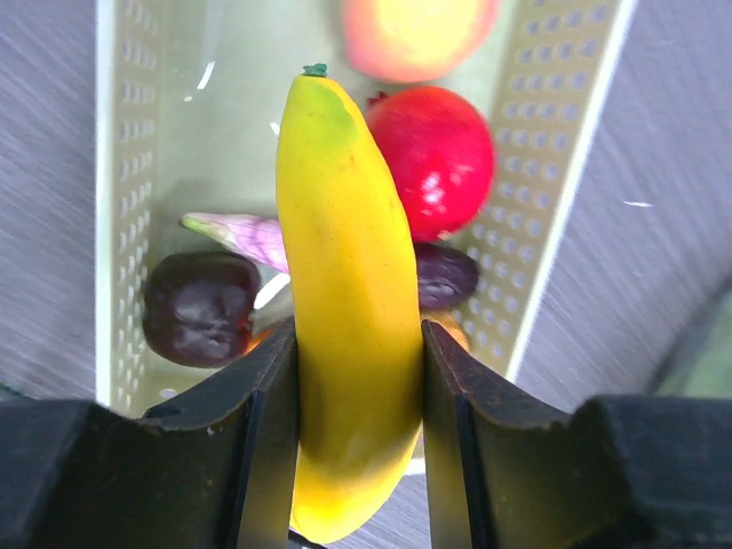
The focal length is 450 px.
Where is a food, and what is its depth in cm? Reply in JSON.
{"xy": [357, 305], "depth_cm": 10.7}
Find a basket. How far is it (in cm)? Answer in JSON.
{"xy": [195, 73], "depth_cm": 22.9}
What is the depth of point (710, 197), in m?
0.363
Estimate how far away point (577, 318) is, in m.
0.365
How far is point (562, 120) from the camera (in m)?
0.221
